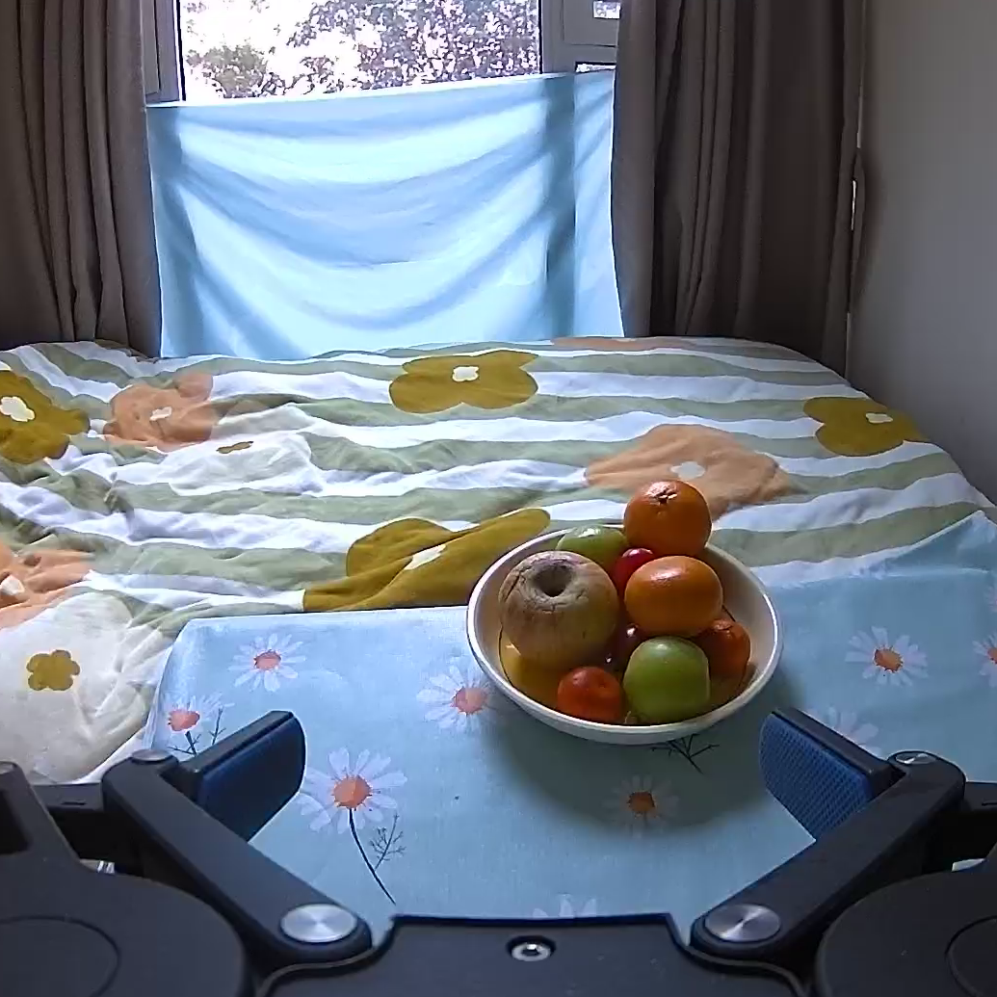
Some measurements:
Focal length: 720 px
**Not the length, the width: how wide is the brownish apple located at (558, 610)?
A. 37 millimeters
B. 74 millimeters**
B. 74 millimeters

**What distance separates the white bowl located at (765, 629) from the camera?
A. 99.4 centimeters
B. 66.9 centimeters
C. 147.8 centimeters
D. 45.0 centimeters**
D. 45.0 centimeters

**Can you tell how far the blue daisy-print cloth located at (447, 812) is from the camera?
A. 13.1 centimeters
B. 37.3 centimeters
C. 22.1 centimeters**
B. 37.3 centimeters

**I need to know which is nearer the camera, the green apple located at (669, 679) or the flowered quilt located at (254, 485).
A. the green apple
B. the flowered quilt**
A. the green apple

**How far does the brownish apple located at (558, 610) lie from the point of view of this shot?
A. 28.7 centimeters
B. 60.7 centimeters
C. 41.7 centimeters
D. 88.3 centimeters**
C. 41.7 centimeters

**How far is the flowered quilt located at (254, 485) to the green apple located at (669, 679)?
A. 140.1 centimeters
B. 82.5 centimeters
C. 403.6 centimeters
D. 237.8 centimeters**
B. 82.5 centimeters

